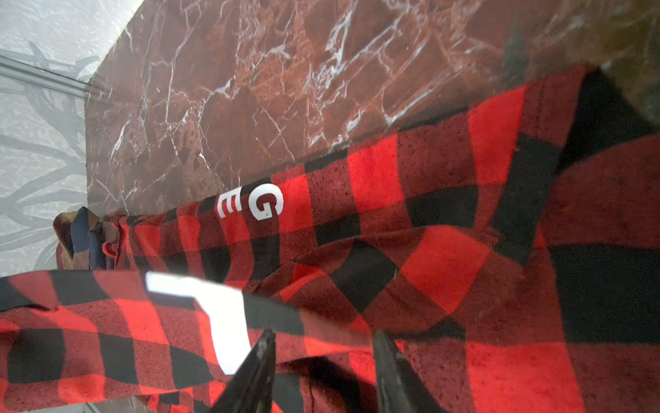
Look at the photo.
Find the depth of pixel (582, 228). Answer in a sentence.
Relative to the camera, pixel (582, 228) sits at a depth of 4 inches.

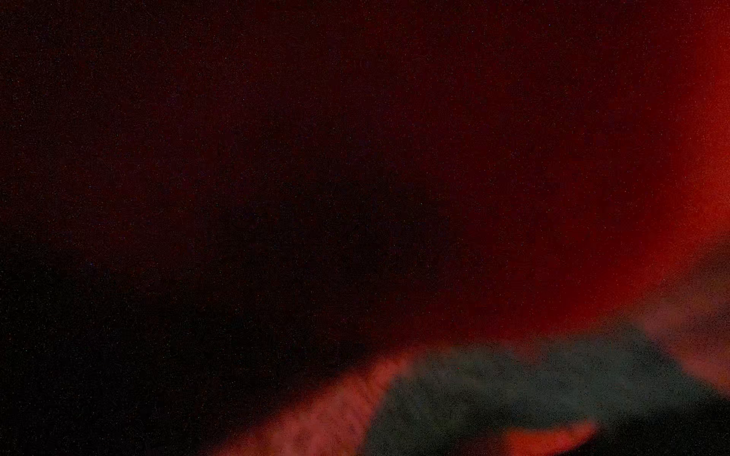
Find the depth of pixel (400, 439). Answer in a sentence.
Relative to the camera, pixel (400, 439) sits at a depth of 2 inches.

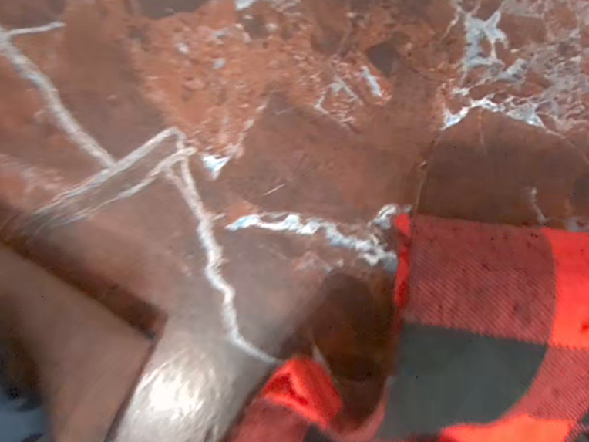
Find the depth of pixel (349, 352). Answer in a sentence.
Relative to the camera, pixel (349, 352) sits at a depth of 7 inches.

